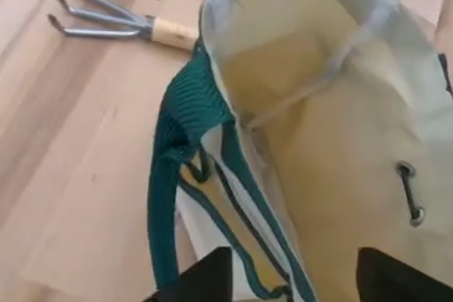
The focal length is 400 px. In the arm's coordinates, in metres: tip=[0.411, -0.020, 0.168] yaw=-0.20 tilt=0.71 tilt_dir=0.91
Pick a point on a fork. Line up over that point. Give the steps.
Fork: pixel (116, 20)
Where the gripper would land: (183, 295)
Error right in the image ≈ -0.061 m
Error up in the image ≈ 0.185 m
Image right, in the arm's axes = (cos(yaw), sin(yaw)) = (cos(-0.20), sin(-0.20)) = (0.980, -0.199)
Image up, in the arm's axes = (-sin(yaw), cos(yaw)) = (0.199, 0.980)
Move = error right × image right + error up × image up = -0.061 × (0.980, -0.199) + 0.185 × (0.199, 0.980) = (-0.023, 0.193) m
New position = tip + move = (0.411, -0.020) + (-0.023, 0.193) = (0.388, 0.173) m
Length of the move = √((-0.023)² + 0.193²) = 0.194 m
Lined up before moving (within 0.02 m)? 0.194 ≥ 0.02, so no
